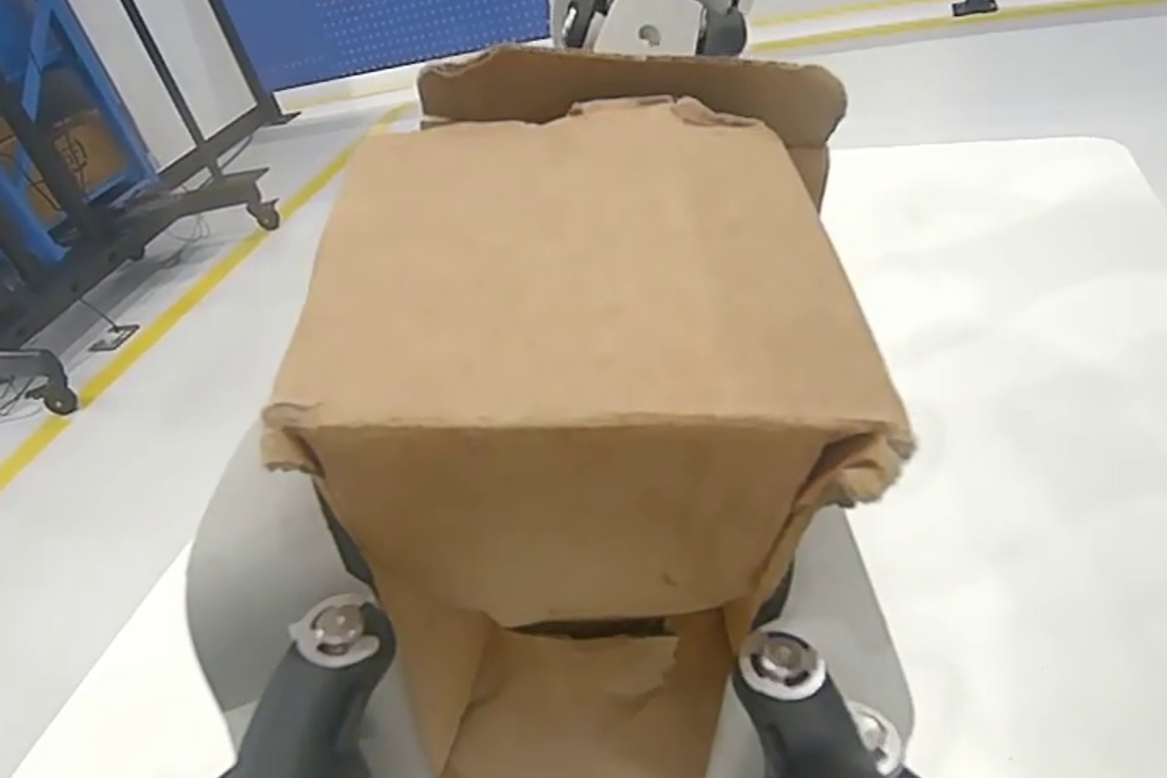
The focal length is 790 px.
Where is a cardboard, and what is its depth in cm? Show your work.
Location: (580, 372)
Edge pixels: (265, 426), (907, 426)
Size in pixels = 907 − 265 = 642 px
Real size ≈ 6.7 cm
Distance from the camera = focal length × real size ÷ size in pixels = 790 × 6.7 ÷ 642 = 8.2 cm
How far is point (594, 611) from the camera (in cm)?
10.5
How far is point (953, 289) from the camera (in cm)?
51.7
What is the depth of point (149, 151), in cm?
299.6
